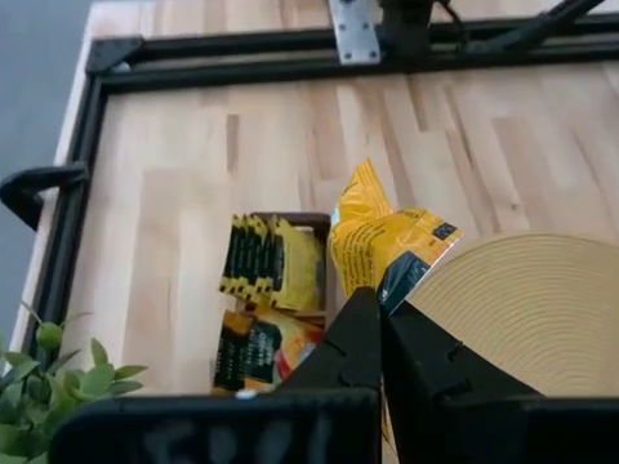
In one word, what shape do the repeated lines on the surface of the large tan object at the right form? Rings
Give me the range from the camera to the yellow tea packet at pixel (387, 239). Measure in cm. Around 11.1 centimetres
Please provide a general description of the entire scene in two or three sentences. A dark gripper holds a yellow and black packet above a light wooden surface with a black frame along its edges. Below it is a small brown container filled with yellow, orange and black packets, with a round tan object to the right. Green leaves are visible in the lower left corner.
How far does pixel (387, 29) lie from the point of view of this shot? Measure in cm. Around 48.5 centimetres
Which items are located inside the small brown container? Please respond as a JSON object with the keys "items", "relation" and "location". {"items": "packets", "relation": "in", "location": "small brown container"}
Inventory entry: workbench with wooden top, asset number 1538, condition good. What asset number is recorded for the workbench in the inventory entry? The recorded asset number is 1538.
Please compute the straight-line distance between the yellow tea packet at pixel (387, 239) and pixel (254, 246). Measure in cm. Around 22.3 centimetres
